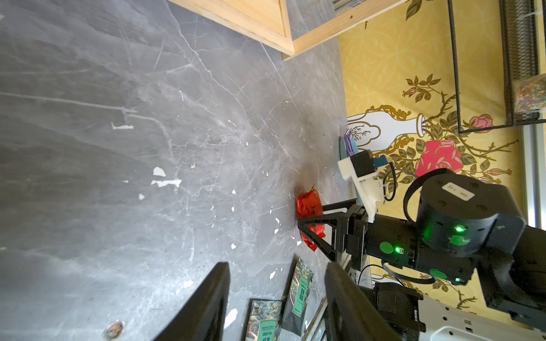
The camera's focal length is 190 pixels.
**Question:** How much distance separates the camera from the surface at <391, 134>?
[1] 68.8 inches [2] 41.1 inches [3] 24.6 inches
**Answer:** 3

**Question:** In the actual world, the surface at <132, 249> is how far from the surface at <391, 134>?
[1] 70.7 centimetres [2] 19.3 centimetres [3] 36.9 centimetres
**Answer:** 1

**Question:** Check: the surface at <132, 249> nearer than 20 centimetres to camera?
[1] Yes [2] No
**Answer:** 1

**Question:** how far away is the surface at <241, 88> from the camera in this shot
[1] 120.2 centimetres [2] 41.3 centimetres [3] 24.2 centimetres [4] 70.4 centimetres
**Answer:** 3

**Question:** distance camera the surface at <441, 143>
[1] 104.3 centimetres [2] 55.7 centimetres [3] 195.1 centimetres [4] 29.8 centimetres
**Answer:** 2

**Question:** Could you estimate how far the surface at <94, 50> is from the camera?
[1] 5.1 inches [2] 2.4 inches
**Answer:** 1

